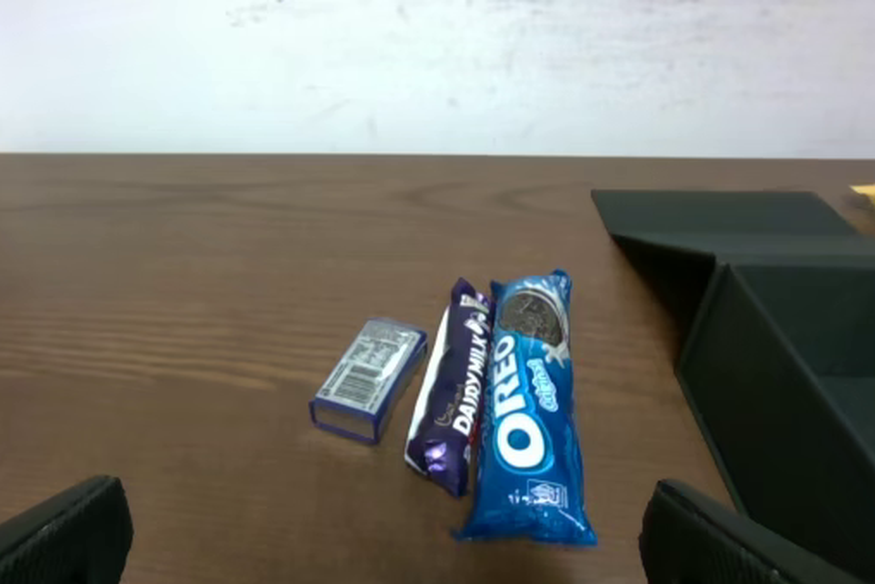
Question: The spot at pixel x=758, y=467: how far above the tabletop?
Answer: It's 27 mm up.

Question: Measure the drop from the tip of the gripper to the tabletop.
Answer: I'd estimate 156 mm.

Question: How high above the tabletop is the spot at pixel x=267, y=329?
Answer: It's 0 mm up.

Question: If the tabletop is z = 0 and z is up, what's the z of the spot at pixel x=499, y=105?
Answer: Its height is 47 mm.

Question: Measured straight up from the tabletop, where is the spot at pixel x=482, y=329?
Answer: It's 31 mm up.

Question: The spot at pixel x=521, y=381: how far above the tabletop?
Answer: It's 40 mm up.

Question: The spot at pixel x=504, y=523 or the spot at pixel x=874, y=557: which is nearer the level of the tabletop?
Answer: It's the spot at pixel x=504, y=523.

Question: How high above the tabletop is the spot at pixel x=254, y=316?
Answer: Its height is 0 mm.

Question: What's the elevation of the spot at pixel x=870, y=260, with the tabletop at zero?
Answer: It's 82 mm up.

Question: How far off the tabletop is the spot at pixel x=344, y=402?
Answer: It's 24 mm up.

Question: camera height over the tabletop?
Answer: It's 241 mm up.

